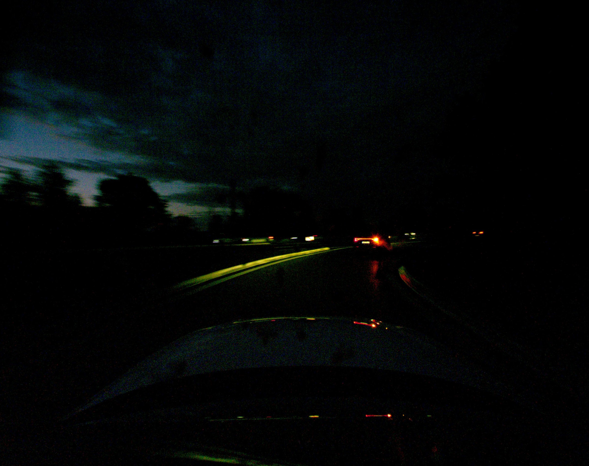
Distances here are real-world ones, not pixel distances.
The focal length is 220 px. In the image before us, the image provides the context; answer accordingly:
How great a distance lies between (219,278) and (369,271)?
5.73 meters

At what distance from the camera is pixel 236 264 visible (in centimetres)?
946

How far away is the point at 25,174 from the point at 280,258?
147 feet

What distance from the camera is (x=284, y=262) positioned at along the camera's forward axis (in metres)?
11.3

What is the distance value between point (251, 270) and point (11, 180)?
44.7 metres

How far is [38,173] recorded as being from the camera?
1285 inches

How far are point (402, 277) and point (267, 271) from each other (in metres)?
4.97

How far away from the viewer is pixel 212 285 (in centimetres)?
635

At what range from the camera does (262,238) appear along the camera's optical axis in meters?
32.5

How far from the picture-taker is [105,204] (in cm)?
3582

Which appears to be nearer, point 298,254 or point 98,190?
point 298,254

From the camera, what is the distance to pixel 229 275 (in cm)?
777

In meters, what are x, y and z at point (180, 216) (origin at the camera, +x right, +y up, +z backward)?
(-26.21, 3.30, -49.10)

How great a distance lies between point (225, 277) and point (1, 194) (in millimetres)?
42850

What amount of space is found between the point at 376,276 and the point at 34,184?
48702mm

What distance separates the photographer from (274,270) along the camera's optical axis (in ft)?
29.7

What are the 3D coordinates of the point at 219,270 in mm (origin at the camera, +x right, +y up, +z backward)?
(-2946, -1409, -8161)

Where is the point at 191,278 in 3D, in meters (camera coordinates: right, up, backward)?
(-3.23, -1.39, -6.65)

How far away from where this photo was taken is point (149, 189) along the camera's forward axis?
126 feet

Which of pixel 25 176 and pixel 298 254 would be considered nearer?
pixel 298 254
